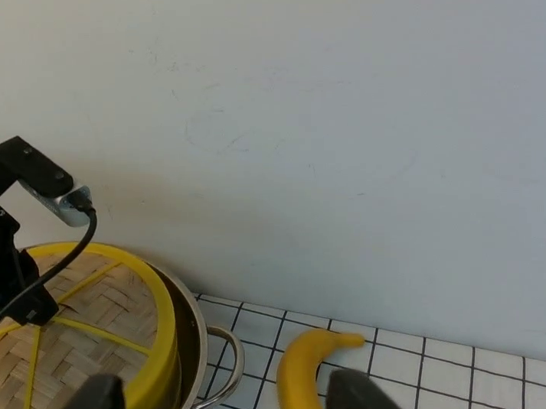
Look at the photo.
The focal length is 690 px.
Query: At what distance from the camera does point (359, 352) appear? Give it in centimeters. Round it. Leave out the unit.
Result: 71
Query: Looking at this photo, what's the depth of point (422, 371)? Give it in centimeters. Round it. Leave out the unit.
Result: 70
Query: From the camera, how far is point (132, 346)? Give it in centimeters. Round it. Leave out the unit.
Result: 57
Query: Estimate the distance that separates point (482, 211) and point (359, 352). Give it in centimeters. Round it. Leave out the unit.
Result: 19
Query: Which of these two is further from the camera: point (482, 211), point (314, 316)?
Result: point (314, 316)
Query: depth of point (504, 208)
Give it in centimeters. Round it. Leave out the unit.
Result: 61
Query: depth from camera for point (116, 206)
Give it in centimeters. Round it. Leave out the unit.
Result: 71
